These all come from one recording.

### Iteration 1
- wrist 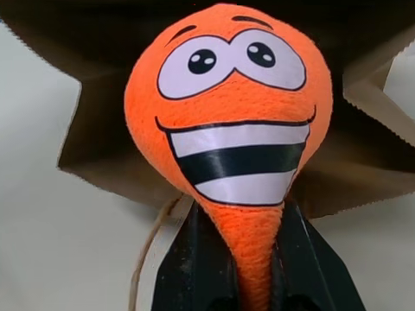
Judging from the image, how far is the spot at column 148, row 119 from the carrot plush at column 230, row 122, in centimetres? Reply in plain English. The carrot plush at column 230, row 122 lies at a distance from the spot at column 148, row 119 of about 2.4 centimeters.
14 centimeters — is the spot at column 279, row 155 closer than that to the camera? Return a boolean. True

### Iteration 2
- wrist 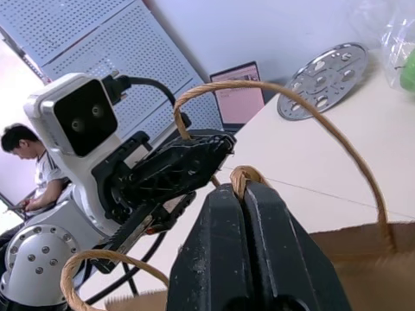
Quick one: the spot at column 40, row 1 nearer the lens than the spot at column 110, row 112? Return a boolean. False
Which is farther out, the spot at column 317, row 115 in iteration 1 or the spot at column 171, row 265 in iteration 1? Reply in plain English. Of the spot at column 317, row 115 in iteration 1 and the spot at column 171, row 265 in iteration 1, the one with the larger depth is the spot at column 317, row 115 in iteration 1.
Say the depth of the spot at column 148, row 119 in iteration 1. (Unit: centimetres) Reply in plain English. The camera sees the spot at column 148, row 119 in iteration 1 at a depth of 8.8 centimeters.
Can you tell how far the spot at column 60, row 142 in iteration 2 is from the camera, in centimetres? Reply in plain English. The spot at column 60, row 142 in iteration 2 appears at a camera distance of 20.5 centimeters.
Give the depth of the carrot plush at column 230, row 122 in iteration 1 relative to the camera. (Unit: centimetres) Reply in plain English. Relative to the camera, the carrot plush at column 230, row 122 in iteration 1 sits at a depth of 7.5 centimeters.
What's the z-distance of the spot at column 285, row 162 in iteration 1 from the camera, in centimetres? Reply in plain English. The range from the camera to the spot at column 285, row 162 in iteration 1 is 7.6 centimeters.
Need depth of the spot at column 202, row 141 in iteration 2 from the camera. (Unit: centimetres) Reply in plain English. In camera coordinates, the spot at column 202, row 141 in iteration 2 has a depth of 17.7 centimeters.
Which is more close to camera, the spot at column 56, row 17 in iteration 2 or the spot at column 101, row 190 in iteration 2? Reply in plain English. Depth-wise, of the spot at column 56, row 17 in iteration 2 and the spot at column 101, row 190 in iteration 2, the nearer is the spot at column 101, row 190 in iteration 2.
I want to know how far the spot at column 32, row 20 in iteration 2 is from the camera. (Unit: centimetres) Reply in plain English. The spot at column 32, row 20 in iteration 2 appears at a camera distance of 103.3 centimeters.
